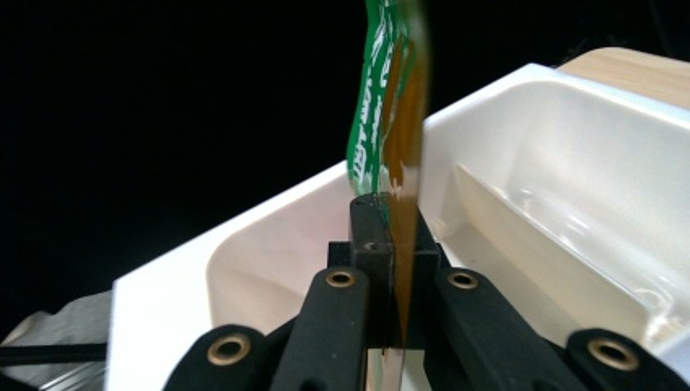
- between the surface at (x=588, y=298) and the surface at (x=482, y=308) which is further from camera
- the surface at (x=588, y=298)
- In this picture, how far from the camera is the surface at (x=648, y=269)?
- 19.9 cm
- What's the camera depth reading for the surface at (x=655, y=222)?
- 18.9 cm
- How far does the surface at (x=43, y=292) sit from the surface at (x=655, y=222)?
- 141.9 cm
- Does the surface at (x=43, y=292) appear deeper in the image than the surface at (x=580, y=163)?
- yes
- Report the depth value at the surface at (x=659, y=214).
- 18.4 cm
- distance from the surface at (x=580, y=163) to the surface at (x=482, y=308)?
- 20.2 cm
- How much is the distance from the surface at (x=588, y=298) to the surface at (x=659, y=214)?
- 6.3 cm
